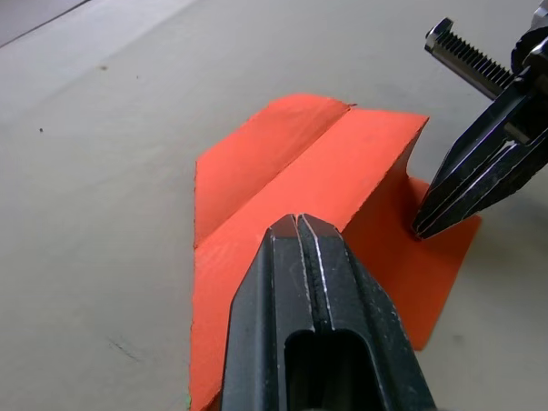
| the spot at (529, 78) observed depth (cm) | 14.7 |
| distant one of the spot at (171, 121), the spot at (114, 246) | spot at (171, 121) |
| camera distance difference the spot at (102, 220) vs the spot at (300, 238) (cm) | 8.4 |
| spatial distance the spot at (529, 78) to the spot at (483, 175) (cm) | 4.4 |
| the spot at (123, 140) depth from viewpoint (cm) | 18.9 |
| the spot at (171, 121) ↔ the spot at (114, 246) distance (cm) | 7.9 |
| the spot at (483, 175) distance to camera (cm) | 14.6 |
